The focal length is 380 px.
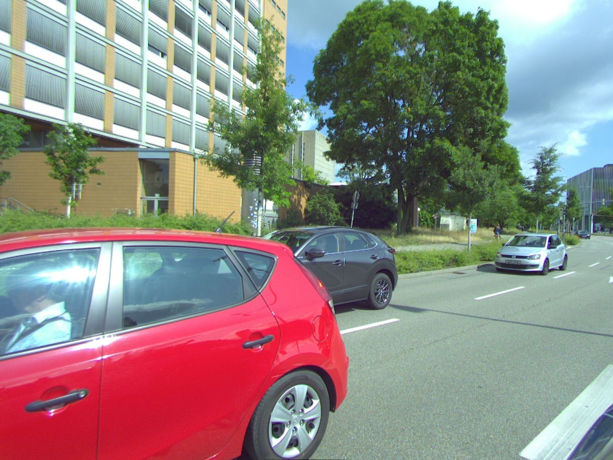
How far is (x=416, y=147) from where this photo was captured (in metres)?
25.0

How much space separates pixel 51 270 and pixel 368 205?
1527 inches

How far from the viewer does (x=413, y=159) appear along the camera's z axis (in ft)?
82.2

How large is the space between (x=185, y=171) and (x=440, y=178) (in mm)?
16626

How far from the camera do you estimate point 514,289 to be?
978cm

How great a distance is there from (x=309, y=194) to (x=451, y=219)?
17.3m

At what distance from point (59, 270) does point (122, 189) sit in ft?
73.8

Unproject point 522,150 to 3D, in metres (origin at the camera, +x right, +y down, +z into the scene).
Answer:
(16.27, -5.75, 28.41)

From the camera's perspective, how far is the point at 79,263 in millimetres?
2018

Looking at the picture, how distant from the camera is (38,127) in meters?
27.0

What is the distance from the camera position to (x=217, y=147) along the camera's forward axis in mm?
9081

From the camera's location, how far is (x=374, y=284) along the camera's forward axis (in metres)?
7.06

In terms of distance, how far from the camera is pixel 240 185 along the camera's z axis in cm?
883

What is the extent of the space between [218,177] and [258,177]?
1.38 meters

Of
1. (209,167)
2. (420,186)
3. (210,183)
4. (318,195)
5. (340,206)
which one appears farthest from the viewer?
(340,206)

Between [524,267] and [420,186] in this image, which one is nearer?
[524,267]

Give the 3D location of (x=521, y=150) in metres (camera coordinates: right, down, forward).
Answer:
(16.20, -5.75, 28.43)

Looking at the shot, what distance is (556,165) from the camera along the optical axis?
24.6 meters

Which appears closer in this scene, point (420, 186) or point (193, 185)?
point (193, 185)

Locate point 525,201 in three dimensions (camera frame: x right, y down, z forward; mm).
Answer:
(14596, -1859, 25287)

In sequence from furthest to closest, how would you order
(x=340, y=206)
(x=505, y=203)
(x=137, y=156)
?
(x=505, y=203)
(x=340, y=206)
(x=137, y=156)

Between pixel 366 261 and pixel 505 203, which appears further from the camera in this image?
pixel 505 203

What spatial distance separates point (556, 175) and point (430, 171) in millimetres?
8325
